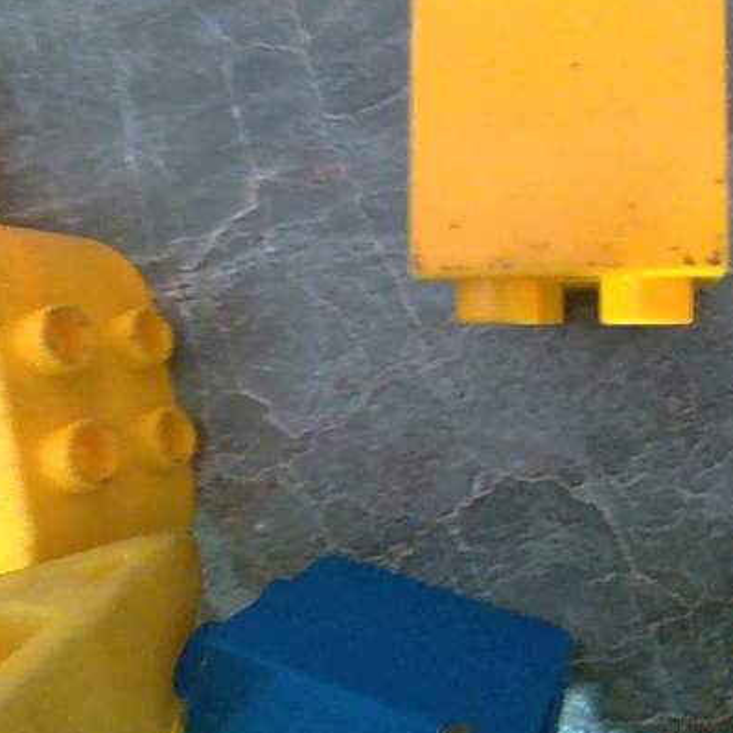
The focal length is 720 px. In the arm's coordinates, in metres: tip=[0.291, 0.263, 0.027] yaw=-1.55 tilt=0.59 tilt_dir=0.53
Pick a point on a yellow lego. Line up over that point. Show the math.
Yellow lego: pixel (570, 83)
Where the gripper would land: (498, 547)
Offset right in the picture: about 0.016 m
Offset up in the picture: about 0.056 m
Picture right, in the arm's axes = (cos(yaw), sin(yaw)) = (cos(-1.55), sin(-1.55)) = (0.021, -1.000)
Picture up, in the arm's axes = (-sin(yaw), cos(yaw)) = (1.000, 0.021)
Move = offset right * picture right + offset up * picture up = 0.016 * (0.021, -1.000) + 0.056 * (1.000, 0.021) = (0.056, -0.015) m
New position = tip + move = (0.291, 0.263) + (0.056, -0.015) = (0.347, 0.248) m
Distance to move = sqrt(0.056^2 + (-0.015)^2) = 0.058 m
Already lined up (within 0.02 m)? 0.058 >= 0.02, so no
